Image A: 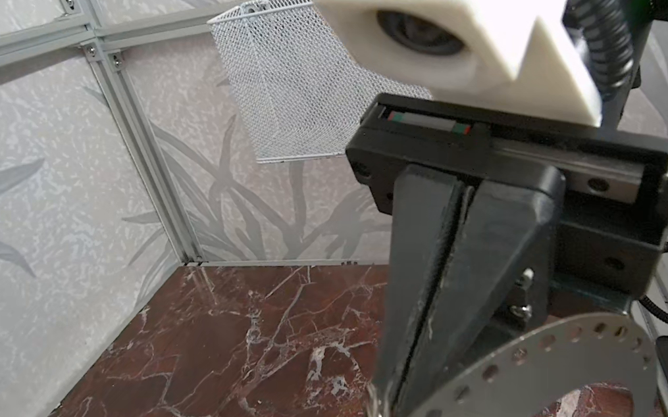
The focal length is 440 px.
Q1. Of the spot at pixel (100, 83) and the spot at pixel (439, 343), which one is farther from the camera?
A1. The spot at pixel (100, 83)

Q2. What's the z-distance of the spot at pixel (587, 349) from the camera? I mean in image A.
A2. Around 0.119 metres

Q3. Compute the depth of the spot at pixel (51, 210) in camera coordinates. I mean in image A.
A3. Around 0.661 metres

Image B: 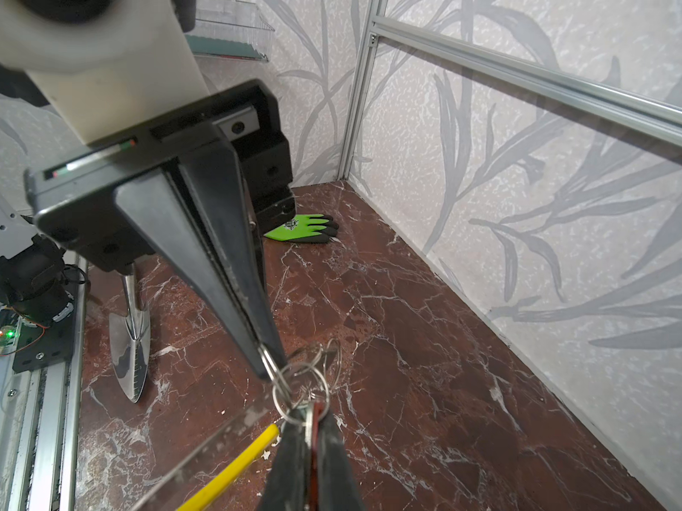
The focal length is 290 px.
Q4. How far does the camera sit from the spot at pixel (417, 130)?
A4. Around 0.725 metres

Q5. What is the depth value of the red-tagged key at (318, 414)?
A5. Around 0.084 metres

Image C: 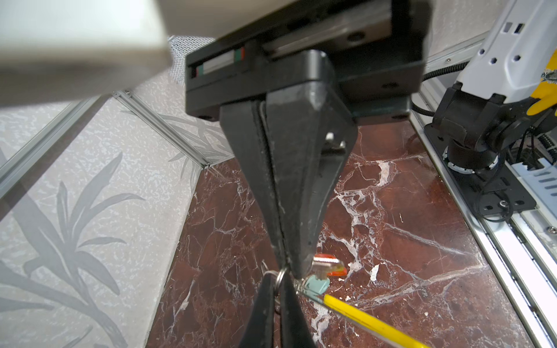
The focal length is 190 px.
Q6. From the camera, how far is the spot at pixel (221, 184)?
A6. Around 0.678 metres

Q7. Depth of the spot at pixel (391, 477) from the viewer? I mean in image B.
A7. Around 0.398 metres

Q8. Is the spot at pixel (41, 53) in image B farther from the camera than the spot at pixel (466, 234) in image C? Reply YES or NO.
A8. NO

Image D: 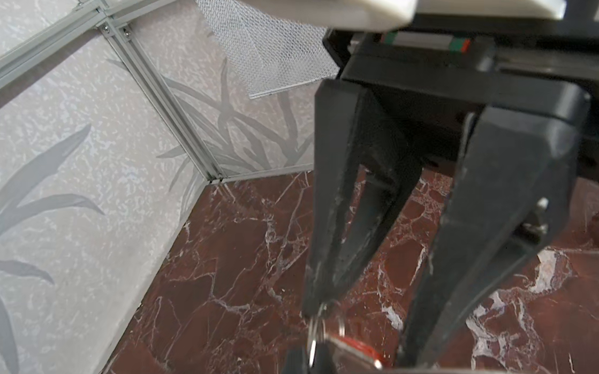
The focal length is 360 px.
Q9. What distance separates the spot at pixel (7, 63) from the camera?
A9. Around 0.501 metres

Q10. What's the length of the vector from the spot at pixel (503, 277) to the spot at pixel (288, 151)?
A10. Around 0.700 metres

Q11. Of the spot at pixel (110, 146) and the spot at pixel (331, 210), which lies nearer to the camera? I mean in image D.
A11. The spot at pixel (331, 210)

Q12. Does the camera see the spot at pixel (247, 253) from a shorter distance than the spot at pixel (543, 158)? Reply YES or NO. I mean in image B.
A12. YES

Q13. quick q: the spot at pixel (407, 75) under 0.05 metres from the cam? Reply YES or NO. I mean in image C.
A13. NO

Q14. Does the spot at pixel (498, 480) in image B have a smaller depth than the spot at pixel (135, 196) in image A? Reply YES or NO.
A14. YES

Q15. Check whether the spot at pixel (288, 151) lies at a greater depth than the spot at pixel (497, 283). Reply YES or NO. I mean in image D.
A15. YES

